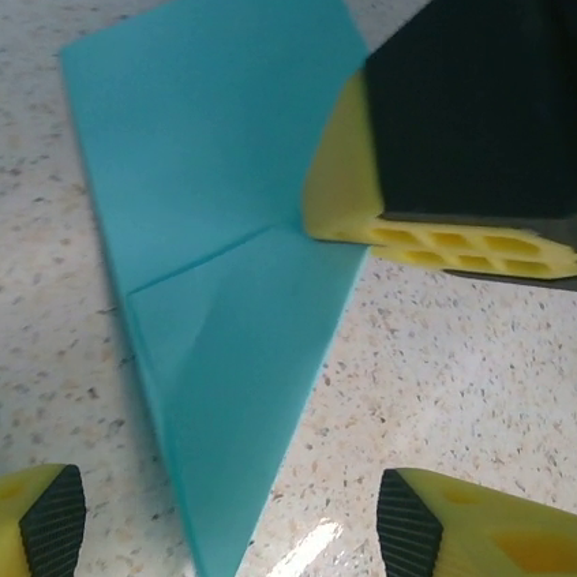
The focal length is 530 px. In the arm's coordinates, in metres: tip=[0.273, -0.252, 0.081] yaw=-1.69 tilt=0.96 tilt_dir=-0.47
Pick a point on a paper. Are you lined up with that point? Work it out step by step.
Paper: at (203, 97)
Where the gripper would land if lowered vertically: (123, 503)
Offset right in the image ≈ 0.014 m
Offset up in the image ≈ 0.139 m
Image right, in the arm's axes = (cos(yaw), sin(yaw)) = (cos(-1.69), sin(-1.69)) = (-0.119, -0.993)
Image up, in the arm's axes = (-sin(yaw), cos(yaw)) = (0.993, -0.119)
Move = offset right × image right + offset up × image up = 0.014 × (-0.119, -0.993) + 0.139 × (0.993, -0.119) = (0.136, -0.030) m
New position = tip + move = (0.273, -0.252) + (0.136, -0.030) = (0.409, -0.282) m
Length of the move = √(0.136² + (-0.030)²) = 0.139 m
Lined up (within 0.02 m)? 0.139 ≥ 0.02, so no
